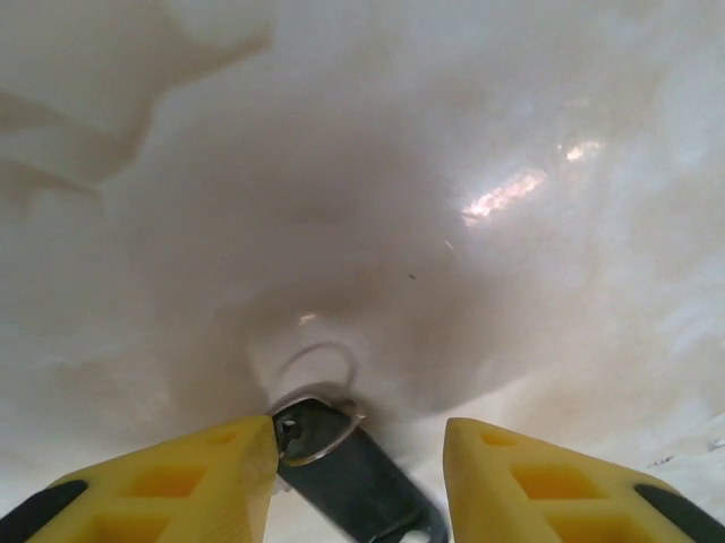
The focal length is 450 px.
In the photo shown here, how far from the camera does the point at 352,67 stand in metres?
0.063

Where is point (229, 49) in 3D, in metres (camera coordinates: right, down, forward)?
(-0.017, -0.031, 0.060)

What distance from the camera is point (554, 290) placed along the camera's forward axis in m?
0.088

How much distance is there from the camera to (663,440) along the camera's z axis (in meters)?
0.117

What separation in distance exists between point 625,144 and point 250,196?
63mm

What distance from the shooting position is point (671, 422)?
0.114 m

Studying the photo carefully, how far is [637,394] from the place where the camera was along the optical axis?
106mm

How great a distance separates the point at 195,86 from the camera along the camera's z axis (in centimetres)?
6.2

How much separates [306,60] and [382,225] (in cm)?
2.8

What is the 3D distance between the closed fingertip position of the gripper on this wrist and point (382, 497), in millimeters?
15

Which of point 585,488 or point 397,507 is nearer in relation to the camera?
point 585,488

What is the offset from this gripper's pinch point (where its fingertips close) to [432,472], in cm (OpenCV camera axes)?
(1.8, 1.5, 1.7)

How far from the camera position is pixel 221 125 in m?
0.065

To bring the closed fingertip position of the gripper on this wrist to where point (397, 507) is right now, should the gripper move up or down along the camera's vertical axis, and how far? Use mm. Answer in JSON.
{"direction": "down", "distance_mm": 17}

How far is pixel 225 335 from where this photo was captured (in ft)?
0.272

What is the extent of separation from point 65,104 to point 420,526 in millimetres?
107

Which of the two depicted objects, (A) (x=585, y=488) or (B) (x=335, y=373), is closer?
(A) (x=585, y=488)

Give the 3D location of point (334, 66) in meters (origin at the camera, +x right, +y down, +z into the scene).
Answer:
(-0.003, -0.030, 0.063)

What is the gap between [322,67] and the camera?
2.48 inches

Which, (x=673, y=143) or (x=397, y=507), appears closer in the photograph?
(x=673, y=143)

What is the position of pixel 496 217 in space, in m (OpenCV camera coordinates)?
(0.025, -0.010, 0.078)

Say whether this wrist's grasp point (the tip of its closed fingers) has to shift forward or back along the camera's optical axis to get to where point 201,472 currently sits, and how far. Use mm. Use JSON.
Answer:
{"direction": "back", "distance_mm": 23}

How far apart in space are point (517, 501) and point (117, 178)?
7.4 centimetres

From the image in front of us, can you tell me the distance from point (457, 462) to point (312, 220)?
0.052m

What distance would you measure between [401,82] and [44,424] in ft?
0.305
